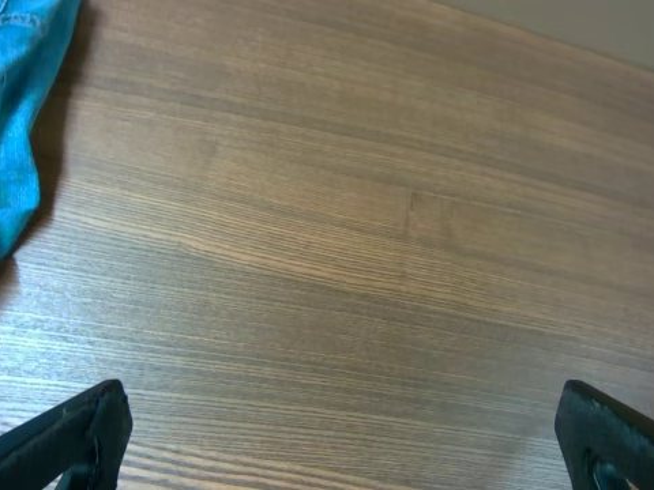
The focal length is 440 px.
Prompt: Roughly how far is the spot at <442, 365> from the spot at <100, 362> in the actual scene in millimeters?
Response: 219

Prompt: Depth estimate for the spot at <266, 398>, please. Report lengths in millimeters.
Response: 275

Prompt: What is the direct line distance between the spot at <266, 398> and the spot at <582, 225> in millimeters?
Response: 316

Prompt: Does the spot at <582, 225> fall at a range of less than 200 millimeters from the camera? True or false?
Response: False

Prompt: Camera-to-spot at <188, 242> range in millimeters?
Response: 313

